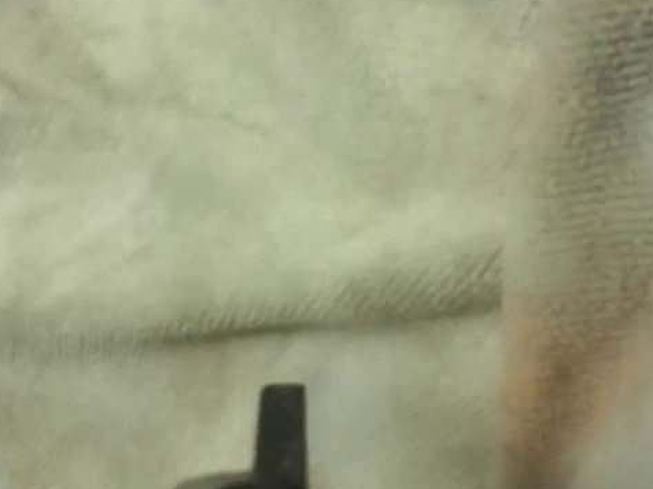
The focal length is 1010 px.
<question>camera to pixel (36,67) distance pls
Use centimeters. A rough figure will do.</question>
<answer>Roughly 25 centimeters</answer>
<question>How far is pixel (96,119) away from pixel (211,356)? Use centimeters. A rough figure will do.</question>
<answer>Roughly 6 centimeters</answer>
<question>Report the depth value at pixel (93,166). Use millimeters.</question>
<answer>Roughly 242 millimeters</answer>
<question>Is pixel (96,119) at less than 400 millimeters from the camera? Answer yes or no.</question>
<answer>Yes</answer>
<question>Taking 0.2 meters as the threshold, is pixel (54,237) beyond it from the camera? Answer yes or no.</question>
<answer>Yes</answer>
